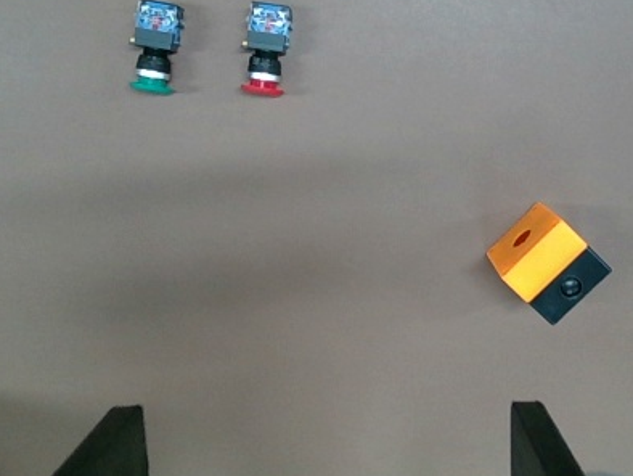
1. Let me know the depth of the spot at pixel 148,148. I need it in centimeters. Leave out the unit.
59.5
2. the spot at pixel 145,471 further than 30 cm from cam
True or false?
false
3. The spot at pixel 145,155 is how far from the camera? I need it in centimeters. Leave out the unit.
59.7
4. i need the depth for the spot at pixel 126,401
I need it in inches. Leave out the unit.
26.4
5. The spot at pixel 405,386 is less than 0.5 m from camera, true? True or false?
false
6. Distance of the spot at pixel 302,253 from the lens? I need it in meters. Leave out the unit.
0.612
